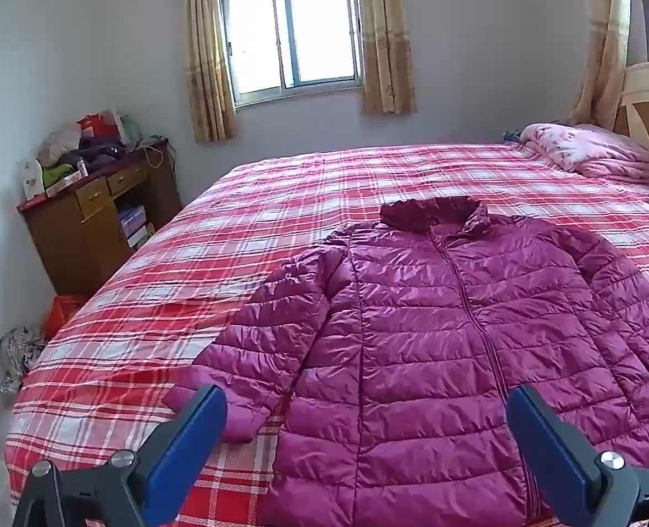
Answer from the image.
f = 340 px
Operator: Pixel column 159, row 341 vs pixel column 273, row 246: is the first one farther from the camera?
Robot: no
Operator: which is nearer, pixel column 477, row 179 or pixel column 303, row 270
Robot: pixel column 303, row 270
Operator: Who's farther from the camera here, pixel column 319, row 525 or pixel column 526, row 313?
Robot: pixel column 526, row 313
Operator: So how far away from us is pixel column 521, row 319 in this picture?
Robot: 0.393 meters
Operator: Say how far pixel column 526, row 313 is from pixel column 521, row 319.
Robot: 0.013 meters
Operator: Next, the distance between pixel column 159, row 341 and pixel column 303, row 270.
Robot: 0.259 meters
